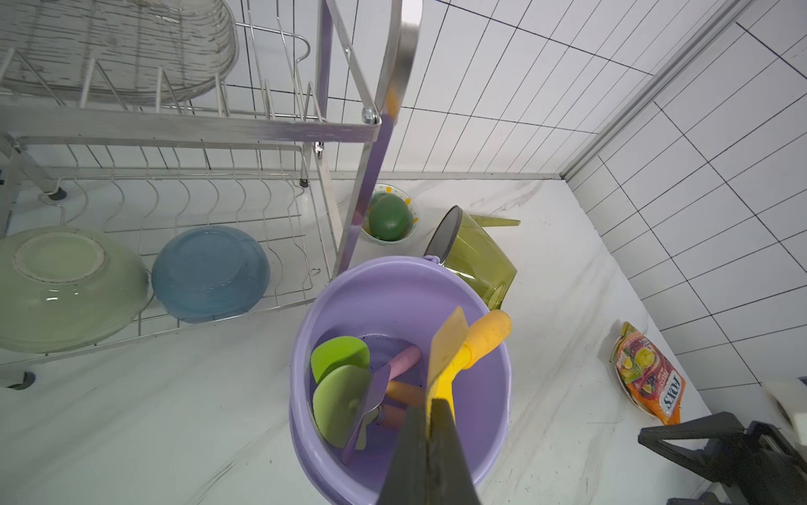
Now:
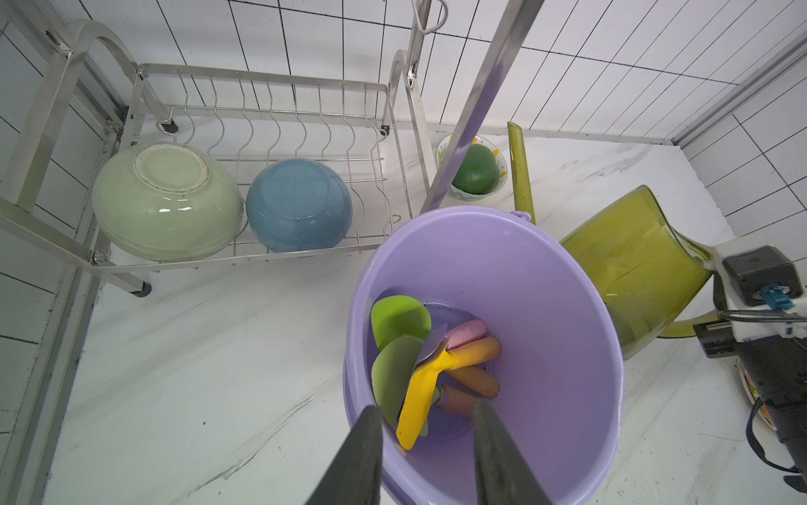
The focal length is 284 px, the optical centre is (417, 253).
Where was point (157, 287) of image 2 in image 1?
[42, 375]
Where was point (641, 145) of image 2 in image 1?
[535, 181]
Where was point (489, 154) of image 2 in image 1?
[402, 203]
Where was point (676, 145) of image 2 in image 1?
[563, 179]
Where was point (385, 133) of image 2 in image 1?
[304, 185]
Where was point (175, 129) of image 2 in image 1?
[63, 195]
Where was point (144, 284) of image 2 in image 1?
[25, 375]
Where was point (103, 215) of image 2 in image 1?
out of view
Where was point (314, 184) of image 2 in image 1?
[226, 251]
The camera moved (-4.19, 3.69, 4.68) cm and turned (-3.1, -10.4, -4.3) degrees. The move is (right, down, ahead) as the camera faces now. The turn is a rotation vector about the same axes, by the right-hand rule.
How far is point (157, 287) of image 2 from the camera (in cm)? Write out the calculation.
Match in image 1: (42, 375)
Lens distortion: small, but non-square pixels can throw off triangulation
Depth: about 31.5 cm
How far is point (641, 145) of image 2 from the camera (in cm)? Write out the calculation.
Match in image 1: (535, 181)
Lens distortion: small
With the camera's turn undone = (535, 181) rotated by (3.1, 10.4, 4.3) degrees = (610, 168)
Parallax in x = 610 - 641 = -31 px
Pixels from centre = 610 - 417 = 193 px
Depth = (focal length * move right - pixels from centre * move ahead) / parallax = (284 * (-4.19) - 193 * 4.68) / (-31) = (-1189.96 - 903.24) / (-31) = -2093.2 / (-31) = 67.5 cm
